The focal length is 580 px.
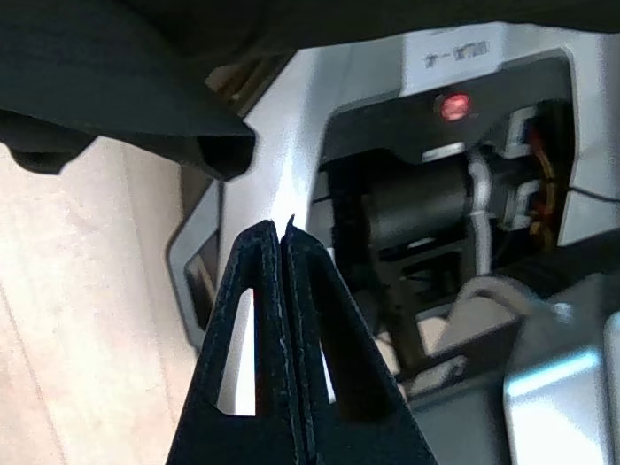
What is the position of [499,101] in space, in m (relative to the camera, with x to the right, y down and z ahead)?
(0.188, -0.133, 0.623)

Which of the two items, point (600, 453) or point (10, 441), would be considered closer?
point (600, 453)

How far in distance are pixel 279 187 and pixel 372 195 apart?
12.4 cm

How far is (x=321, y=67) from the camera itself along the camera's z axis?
53.4 cm

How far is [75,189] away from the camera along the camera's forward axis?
0.733 meters

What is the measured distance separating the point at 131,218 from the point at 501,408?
0.611m

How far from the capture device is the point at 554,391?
29.6cm

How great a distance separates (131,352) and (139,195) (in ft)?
0.878

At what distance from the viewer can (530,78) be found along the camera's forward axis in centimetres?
62.5

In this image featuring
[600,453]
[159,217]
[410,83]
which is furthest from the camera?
[159,217]

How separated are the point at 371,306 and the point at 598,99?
32.9cm

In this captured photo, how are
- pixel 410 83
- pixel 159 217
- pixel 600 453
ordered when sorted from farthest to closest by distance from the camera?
pixel 159 217, pixel 410 83, pixel 600 453

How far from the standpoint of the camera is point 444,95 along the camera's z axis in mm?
597

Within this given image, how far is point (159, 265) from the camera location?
2.737ft

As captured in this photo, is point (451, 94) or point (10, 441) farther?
point (10, 441)

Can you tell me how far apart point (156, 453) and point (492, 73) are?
2.684ft

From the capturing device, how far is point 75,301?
80.4cm

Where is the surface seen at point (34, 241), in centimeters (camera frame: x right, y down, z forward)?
(-37.9, 1.1, 74.1)

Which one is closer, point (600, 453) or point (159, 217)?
point (600, 453)

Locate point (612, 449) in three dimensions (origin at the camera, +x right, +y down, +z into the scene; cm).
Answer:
(15.9, 11.6, 32.5)

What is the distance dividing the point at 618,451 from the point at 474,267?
40.1 centimetres

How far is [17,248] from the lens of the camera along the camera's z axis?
736 mm

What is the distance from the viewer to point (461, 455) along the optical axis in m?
0.291
